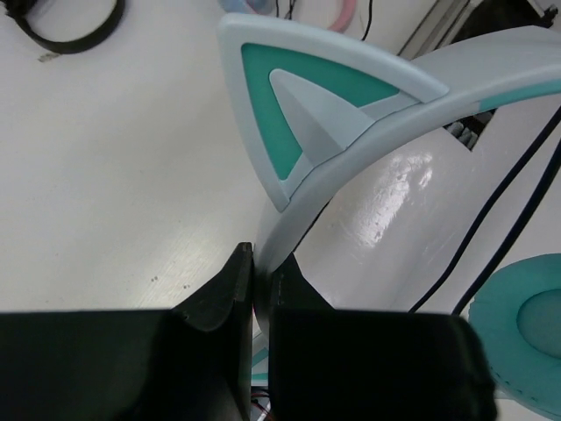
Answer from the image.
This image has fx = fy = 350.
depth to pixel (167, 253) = 450 millimeters
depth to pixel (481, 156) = 509 millimeters
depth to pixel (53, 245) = 436 millimeters
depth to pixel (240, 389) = 77 millimeters
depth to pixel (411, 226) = 483 millimeters
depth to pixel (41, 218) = 439 millimeters
